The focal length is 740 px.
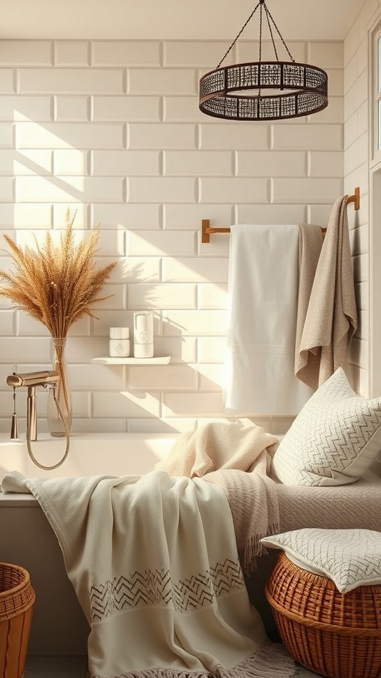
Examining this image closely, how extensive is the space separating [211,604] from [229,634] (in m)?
0.11

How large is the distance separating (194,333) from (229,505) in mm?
1341

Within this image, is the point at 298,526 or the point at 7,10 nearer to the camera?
the point at 298,526

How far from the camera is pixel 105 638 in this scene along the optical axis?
2242 millimetres

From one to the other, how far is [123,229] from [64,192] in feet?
1.11

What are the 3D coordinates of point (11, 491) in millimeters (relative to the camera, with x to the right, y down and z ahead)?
(-590, 502, 2445)

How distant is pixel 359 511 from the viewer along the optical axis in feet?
8.17

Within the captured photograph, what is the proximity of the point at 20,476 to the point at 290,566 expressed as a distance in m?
0.92

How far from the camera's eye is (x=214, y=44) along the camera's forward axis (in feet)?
11.7

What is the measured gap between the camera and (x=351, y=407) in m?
2.57

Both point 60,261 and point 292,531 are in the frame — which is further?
point 60,261

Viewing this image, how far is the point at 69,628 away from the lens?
7.96 feet

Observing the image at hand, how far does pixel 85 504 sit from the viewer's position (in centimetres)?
233

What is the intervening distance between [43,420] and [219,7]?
2.08 metres

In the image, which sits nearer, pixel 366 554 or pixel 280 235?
pixel 366 554

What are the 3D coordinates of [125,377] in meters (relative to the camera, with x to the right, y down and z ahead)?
(-0.32, 0.19, 3.66)

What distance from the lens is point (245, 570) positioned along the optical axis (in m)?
2.48

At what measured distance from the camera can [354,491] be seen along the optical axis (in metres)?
2.53

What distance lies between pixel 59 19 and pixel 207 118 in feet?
2.65

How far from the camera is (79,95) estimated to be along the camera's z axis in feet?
11.8

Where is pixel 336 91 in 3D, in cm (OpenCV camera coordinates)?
(71, -120, 358)
